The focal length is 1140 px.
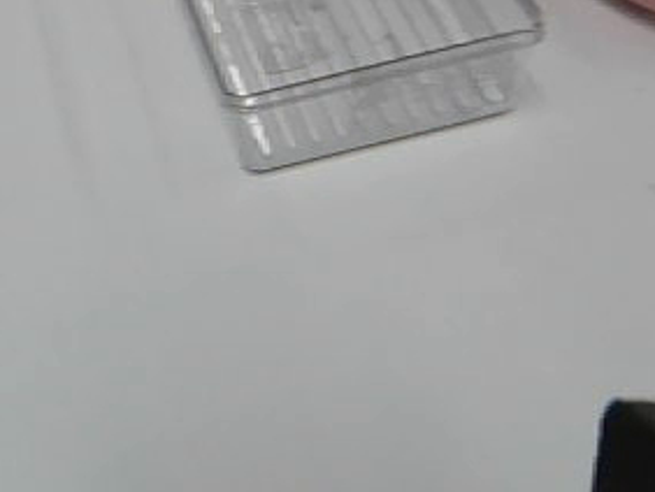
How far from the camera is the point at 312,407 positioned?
408 mm

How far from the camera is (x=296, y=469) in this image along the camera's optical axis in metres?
0.392

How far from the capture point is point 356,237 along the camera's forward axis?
0.455m

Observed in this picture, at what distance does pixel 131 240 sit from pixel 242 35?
0.419 ft

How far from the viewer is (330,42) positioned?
0.523 m

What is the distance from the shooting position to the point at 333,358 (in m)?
0.420

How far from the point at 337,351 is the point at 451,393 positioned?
4.3 cm

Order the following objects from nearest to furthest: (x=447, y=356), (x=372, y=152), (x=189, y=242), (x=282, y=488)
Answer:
(x=282, y=488) → (x=447, y=356) → (x=189, y=242) → (x=372, y=152)

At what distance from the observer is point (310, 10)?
53.7 cm

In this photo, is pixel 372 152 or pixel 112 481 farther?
pixel 372 152

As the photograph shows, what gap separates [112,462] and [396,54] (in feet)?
0.750

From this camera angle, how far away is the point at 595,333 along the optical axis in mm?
428

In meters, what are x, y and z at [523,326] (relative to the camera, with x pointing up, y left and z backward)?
(-0.029, -0.071, -0.430)

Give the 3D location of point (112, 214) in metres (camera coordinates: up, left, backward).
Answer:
(0.013, 0.087, -0.461)

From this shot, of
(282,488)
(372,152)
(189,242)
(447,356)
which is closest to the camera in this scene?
(282,488)

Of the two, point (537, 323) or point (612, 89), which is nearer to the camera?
point (537, 323)

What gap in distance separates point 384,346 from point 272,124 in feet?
0.333

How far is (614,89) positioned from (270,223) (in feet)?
0.535

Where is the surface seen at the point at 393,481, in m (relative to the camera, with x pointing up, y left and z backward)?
(-0.078, -0.021, -0.391)

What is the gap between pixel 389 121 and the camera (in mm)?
475

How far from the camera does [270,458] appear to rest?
1.295 ft

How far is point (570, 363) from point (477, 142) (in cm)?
11.0

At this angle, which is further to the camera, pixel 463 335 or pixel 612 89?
pixel 612 89
